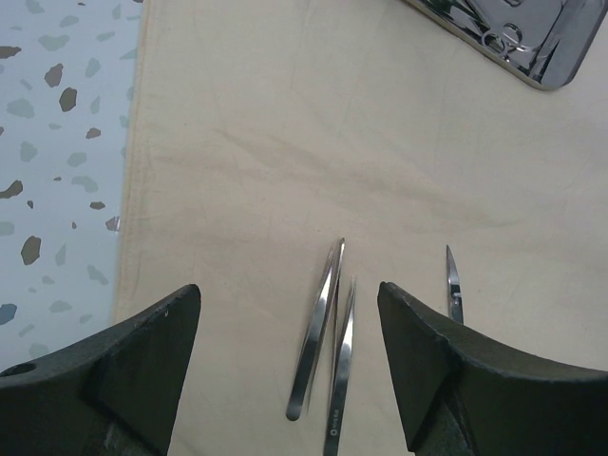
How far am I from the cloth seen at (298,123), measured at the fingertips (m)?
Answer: Roughly 0.194 m.
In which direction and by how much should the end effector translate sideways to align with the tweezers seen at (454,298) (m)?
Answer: 0.126 m to the right.
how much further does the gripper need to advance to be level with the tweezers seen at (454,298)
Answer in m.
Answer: Roughly 0.077 m.
